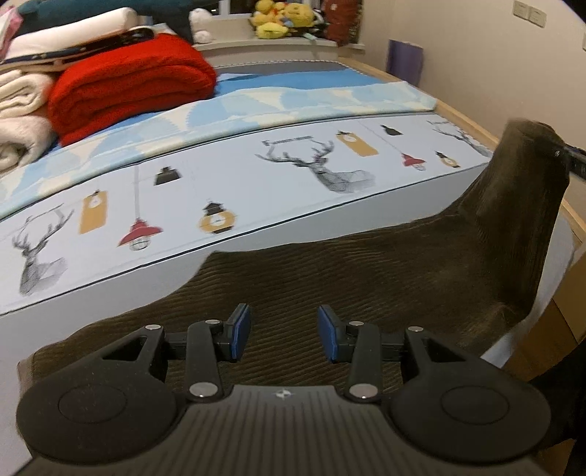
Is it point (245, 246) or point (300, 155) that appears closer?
point (245, 246)

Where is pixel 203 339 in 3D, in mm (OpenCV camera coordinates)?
(-28, 33, 88)

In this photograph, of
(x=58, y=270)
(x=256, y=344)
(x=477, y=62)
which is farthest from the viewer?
(x=477, y=62)

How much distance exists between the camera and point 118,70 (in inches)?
21.76

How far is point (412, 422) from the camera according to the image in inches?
1.82

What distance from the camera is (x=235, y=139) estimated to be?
2.032 ft

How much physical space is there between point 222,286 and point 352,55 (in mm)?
1617

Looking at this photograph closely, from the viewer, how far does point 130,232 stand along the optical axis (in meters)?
0.413

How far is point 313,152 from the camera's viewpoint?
1.935 ft

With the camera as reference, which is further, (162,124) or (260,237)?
(162,124)

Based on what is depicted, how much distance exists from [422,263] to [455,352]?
318mm

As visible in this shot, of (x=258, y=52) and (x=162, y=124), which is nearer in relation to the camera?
(x=162, y=124)

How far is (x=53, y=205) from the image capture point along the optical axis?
1.488 feet

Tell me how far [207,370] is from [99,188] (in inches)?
23.47

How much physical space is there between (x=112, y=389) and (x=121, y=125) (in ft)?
2.910

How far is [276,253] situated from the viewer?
0.356 m

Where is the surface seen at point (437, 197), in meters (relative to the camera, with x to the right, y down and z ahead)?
(0.321, -0.101, 0.507)

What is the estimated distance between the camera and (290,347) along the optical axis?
27.9 cm

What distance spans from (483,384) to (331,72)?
4.607 feet

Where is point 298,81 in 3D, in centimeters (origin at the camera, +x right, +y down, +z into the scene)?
(5.2, -67.4, 97.7)

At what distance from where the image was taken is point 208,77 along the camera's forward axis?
74.1cm

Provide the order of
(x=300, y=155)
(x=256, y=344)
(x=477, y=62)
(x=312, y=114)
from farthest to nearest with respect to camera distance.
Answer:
(x=477, y=62) → (x=312, y=114) → (x=300, y=155) → (x=256, y=344)

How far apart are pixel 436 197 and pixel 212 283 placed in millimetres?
469
